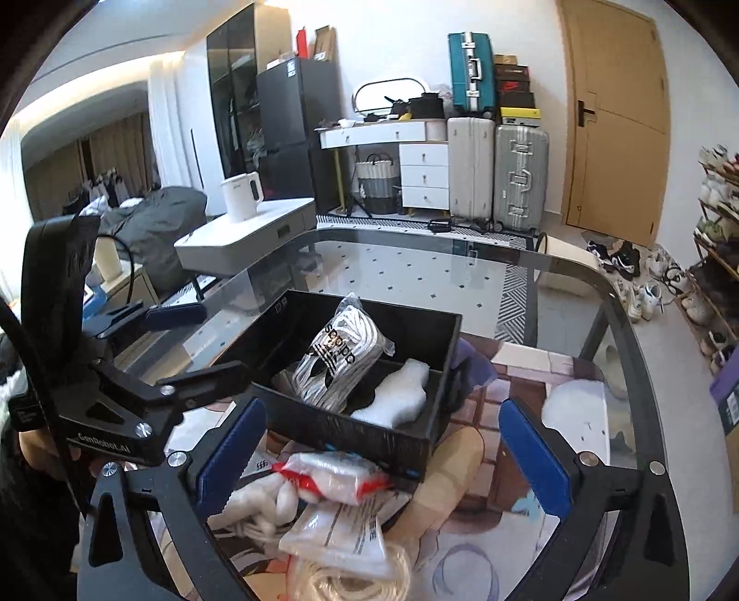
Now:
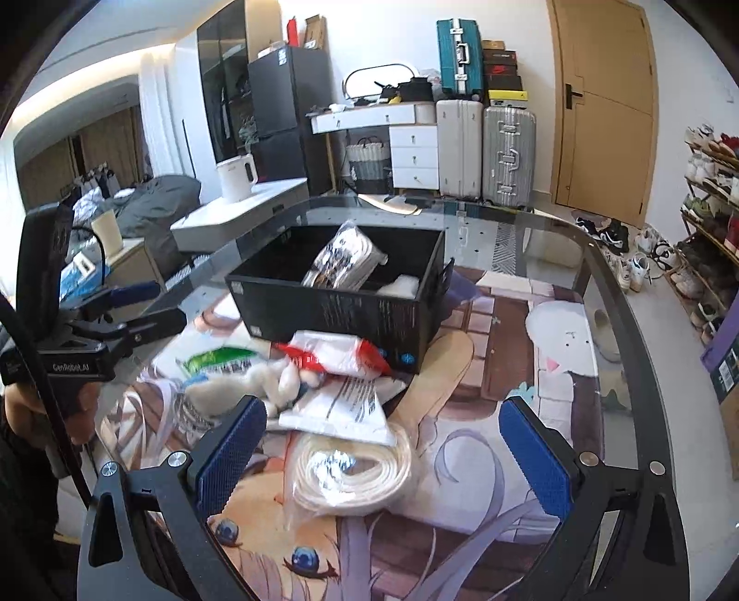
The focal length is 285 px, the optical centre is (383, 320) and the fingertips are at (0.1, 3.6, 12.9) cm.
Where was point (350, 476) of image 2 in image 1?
[349, 592]
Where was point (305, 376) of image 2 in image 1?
[304, 494]
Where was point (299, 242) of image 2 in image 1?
[296, 311]
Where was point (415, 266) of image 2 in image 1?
[425, 351]
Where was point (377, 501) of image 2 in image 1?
out of view
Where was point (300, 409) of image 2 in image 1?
[299, 530]
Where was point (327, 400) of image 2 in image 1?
[326, 521]
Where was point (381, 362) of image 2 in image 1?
[382, 484]
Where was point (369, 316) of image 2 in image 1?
[371, 441]
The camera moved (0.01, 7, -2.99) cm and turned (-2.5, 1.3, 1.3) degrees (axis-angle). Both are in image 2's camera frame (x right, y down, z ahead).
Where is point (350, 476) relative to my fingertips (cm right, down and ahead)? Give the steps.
In image 1: (349, 592)
Lens distortion: too large to triangulate
Depth ≈ 14.7 cm
Right of the camera ≈ -1.9 cm
Down from the camera ≈ 9.1 cm
Offset = (right, down, depth) − fingertips = (-1.9, 9.1, 14.7) − (0.1, 3.6, 12.9) = (-2.0, 5.5, 1.8) cm
Would closing now pinch that exact spot? no
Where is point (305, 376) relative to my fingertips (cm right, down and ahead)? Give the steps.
In image 1: (304, 494)
Lens distortion: too large to triangulate
Depth ≈ 18.9 cm
Right of the camera ≈ -5.3 cm
Down from the camera ≈ 3.8 cm
Offset = (right, down, depth) − fingertips = (-5.3, 3.8, 18.9) − (0.1, 3.6, 12.9) = (-5.4, 0.2, 6.0) cm
Would closing now pinch that exact spot? no
